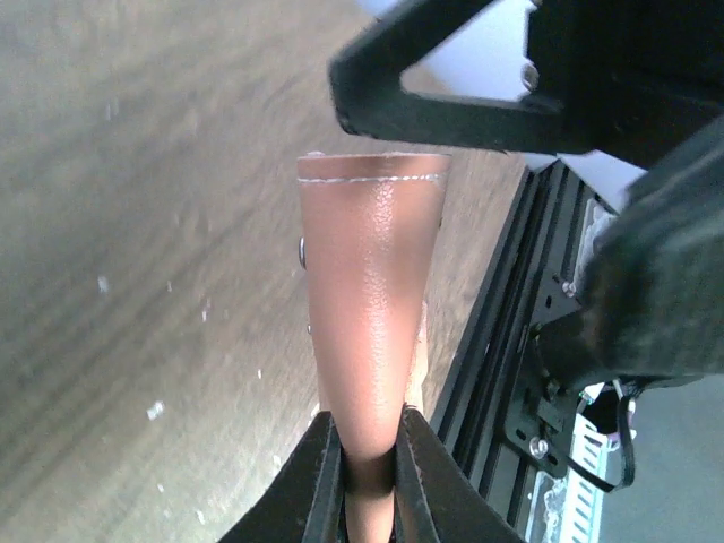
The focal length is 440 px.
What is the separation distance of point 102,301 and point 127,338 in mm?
26

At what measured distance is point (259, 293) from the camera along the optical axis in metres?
0.30

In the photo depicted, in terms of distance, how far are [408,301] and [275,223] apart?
272 millimetres

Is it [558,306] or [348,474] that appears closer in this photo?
[348,474]

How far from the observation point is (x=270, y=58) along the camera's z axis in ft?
1.32

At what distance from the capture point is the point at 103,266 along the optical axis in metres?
0.26

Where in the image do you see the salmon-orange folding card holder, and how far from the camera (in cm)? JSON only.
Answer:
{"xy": [368, 306], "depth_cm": 6.7}

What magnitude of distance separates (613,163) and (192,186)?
522 mm

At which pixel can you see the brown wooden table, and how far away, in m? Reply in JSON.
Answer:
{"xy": [136, 225], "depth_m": 0.275}

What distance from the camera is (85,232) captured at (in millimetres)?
259

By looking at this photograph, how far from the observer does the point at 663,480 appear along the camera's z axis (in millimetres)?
417

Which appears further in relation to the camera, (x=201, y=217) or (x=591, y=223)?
(x=591, y=223)

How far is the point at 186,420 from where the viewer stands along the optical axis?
243mm

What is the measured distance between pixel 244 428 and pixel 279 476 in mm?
208

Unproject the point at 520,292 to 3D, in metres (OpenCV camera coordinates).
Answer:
(0.150, 0.016, 0.430)

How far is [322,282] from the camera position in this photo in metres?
0.07

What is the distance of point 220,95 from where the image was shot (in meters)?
0.35

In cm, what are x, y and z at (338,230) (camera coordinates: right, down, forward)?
(-0.4, -0.7, 6.6)

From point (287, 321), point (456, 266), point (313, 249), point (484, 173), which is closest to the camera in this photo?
point (313, 249)
